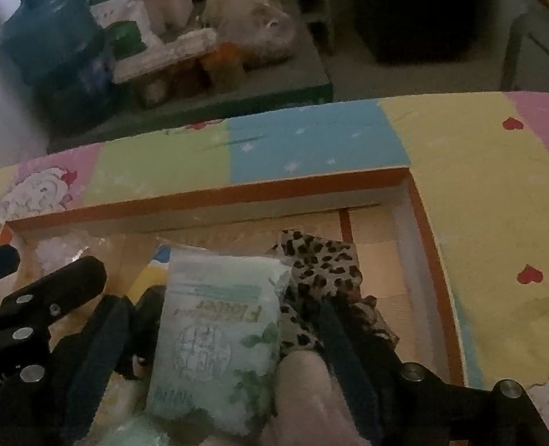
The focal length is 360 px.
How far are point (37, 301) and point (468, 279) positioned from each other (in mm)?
211

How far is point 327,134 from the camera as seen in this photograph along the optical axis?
26.7cm

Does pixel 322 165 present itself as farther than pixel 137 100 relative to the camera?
No

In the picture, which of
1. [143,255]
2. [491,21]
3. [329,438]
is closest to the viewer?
[329,438]

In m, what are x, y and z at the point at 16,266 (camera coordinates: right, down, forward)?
(-0.157, 0.029, 0.176)

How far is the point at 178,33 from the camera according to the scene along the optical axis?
42.70 inches

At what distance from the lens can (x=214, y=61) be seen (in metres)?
0.762

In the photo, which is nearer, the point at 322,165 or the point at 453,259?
the point at 453,259

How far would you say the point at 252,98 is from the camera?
0.787 meters

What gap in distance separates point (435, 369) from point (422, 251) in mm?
61

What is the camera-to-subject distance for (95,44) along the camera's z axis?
0.737 metres

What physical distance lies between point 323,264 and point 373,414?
103 millimetres

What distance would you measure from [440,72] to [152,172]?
68.78 inches

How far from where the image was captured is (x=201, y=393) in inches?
4.95

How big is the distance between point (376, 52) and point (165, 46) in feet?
3.994

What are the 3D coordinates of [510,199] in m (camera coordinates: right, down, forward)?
(0.162, -0.014, 0.204)

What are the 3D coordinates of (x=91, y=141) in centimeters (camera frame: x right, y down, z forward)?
(-48.6, -21.8, 84.4)

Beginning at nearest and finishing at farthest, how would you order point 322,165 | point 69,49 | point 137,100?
point 322,165, point 69,49, point 137,100

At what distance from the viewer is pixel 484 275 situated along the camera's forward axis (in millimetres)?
180

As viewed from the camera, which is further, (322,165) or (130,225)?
(322,165)

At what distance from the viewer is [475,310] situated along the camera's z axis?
0.556ft

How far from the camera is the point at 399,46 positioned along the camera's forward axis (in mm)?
1552

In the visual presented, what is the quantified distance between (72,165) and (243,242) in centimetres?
20.8
